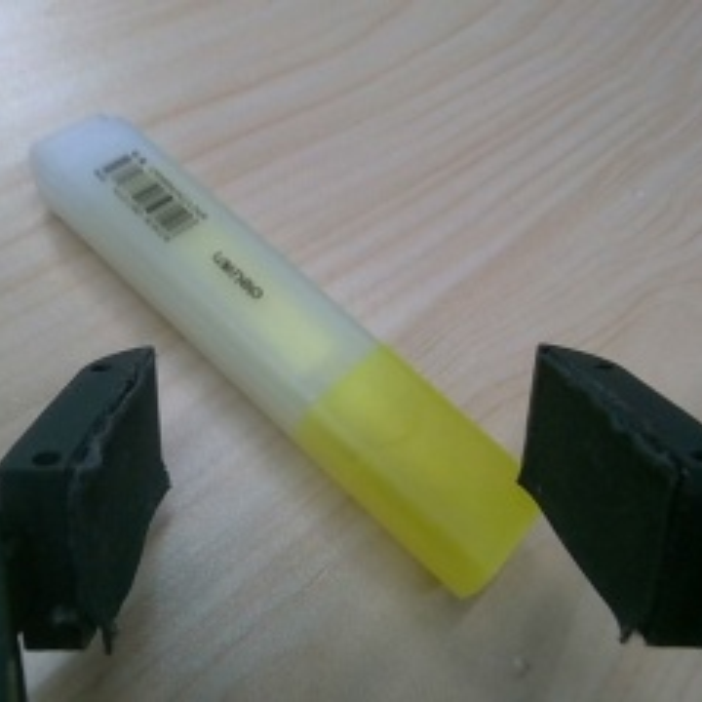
the highlighter grip opening ... 2.3 cm
the highlighter end-to-end length ... 11.7 cm
